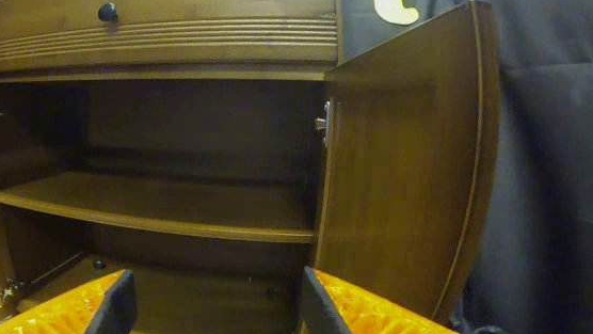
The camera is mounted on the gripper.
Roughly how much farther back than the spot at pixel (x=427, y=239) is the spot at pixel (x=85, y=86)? 16.6 inches
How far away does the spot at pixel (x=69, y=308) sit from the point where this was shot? 3.7 inches
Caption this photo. Gripper facing an open, empty wooden cabinet
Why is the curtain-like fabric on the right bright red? The fabric on the right is actually dark, a blackish grey, not bright red.
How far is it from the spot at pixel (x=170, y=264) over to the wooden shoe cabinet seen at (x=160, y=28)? 21.3 inches
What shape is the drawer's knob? The drawer's knob is round.
